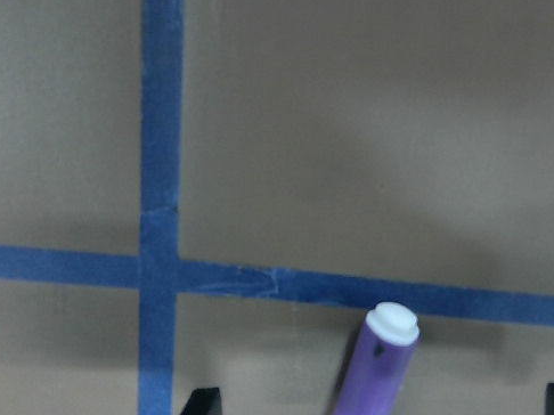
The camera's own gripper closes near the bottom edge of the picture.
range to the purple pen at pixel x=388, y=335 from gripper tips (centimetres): 3
